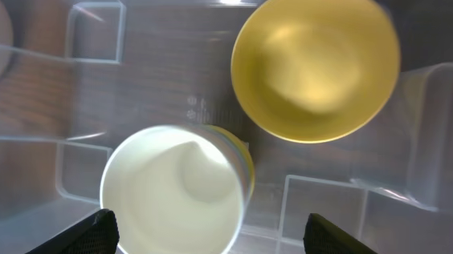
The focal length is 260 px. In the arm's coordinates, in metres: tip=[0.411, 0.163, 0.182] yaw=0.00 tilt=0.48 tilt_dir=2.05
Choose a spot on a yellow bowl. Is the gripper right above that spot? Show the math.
Yellow bowl: at (316, 59)
Spot straight below the gripper: (250, 170)
Gap right in the image: about 0.060 m
Gap up in the image: about 0.105 m
Image right, in the arm's axes = (cos(yaw), sin(yaw)) = (cos(0.00), sin(0.00)) = (1.000, 0.000)
Image up, in the arm's axes = (-sin(yaw), cos(yaw)) = (0.000, 1.000)
Move = gap right * image right + gap up * image up = 0.060 * (1.000, 0.000) + 0.105 * (0.000, 1.000) = (0.060, 0.105) m
Target = tip + move = (0.411, 0.163) + (0.060, 0.105) = (0.471, 0.268) m
Distance to move = sqrt(0.060^2 + 0.105^2) = 0.121 m
Lined up (within 0.02 m)? 0.121 >= 0.02, so no
